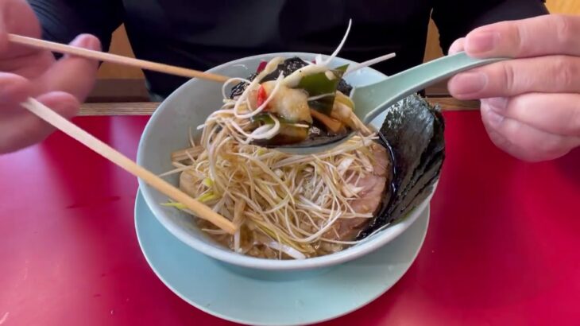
From the image, the width of the ramen bowl at x=177, y=138 is estimated at 0.193 m.
The distance from the camera to the ramen bowl at x=177, y=138 is 0.612 m.
The physical width of the wooden chopstick at x=113, y=59 comes out to 0.005 m.
